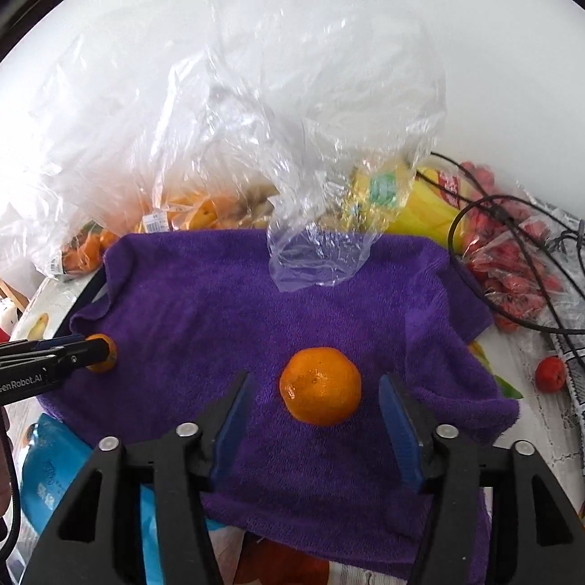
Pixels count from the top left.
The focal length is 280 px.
If you read the photo like a line of English text, does the small red fruit at (550, 374) come after or before the middle?

after

Would a gripper starting at the left edge of the image have more or less risk of hitting the small red fruit at (550, 374) than one at the right edge?

less

